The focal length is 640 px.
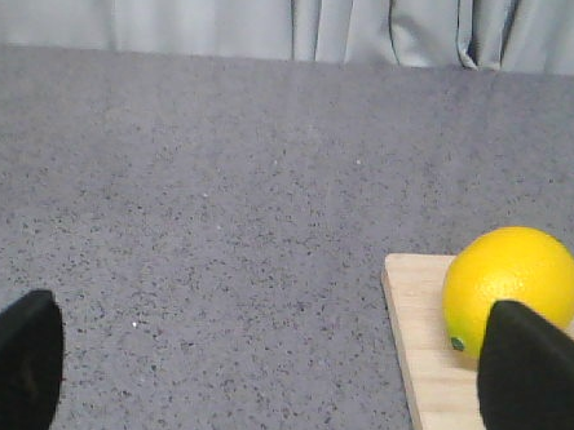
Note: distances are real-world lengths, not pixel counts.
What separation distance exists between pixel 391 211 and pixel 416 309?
119 millimetres

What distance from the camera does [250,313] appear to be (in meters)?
0.412

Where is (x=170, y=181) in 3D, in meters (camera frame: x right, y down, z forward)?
(-0.094, -0.027, 0.511)

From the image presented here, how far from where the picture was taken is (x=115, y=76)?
639 mm

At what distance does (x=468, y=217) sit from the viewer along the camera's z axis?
0.502 meters

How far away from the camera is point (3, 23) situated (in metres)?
0.664

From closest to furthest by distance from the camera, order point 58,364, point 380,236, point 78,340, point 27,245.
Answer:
point 58,364 < point 78,340 < point 27,245 < point 380,236

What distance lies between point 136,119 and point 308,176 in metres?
0.172

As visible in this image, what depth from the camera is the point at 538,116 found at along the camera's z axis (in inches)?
24.97

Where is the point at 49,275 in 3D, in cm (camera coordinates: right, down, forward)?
(-15.6, 4.0, 42.4)

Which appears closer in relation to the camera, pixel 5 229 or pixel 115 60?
pixel 5 229

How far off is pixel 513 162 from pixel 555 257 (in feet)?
0.769

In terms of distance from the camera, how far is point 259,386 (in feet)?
1.217

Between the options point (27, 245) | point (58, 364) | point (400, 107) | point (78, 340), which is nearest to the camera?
point (58, 364)

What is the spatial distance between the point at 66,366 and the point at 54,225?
125mm

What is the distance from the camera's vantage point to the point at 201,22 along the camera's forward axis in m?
0.674

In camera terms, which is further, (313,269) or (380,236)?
(380,236)

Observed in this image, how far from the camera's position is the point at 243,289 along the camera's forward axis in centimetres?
42.7

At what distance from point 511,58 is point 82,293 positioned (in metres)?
0.525

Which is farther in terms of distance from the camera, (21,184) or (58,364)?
(21,184)

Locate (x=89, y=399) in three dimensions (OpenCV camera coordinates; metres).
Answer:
(-0.107, 0.100, 0.357)

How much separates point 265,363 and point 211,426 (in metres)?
0.050

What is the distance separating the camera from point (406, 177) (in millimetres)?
538
